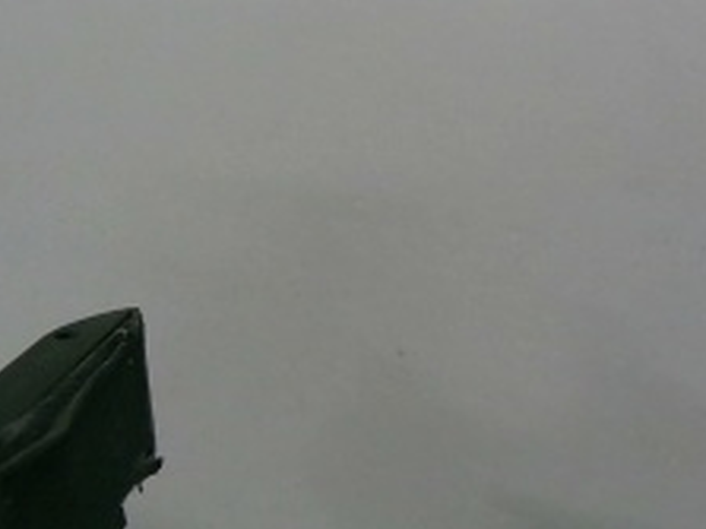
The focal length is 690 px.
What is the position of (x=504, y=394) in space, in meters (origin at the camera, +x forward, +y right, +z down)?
(0.147, 0.033, 0.028)

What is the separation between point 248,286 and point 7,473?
10.3 centimetres

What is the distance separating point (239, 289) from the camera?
0.539 ft

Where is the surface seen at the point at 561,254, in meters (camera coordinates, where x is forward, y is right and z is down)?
(0.168, 0.052, -0.002)

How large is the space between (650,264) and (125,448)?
0.131 m

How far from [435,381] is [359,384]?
1.7 cm

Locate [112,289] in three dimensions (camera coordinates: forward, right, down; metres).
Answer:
(0.165, -0.057, 0.006)

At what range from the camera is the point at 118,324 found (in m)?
0.089

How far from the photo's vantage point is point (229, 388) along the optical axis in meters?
0.149

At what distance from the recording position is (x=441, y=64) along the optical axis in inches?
8.29

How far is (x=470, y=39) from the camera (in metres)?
0.218

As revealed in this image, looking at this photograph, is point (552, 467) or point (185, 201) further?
point (185, 201)

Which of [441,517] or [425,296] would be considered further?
[425,296]

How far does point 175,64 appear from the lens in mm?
213

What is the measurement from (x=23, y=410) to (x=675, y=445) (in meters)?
0.124

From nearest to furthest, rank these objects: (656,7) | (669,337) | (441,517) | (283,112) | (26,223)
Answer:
(441,517)
(669,337)
(26,223)
(283,112)
(656,7)

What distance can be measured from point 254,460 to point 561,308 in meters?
0.078

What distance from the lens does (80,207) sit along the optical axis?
0.591 feet

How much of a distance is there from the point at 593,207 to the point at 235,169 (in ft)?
0.311

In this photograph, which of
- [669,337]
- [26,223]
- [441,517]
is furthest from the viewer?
[26,223]

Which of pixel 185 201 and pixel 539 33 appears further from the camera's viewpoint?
pixel 539 33

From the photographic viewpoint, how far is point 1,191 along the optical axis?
0.184 m

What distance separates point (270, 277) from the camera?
0.166m
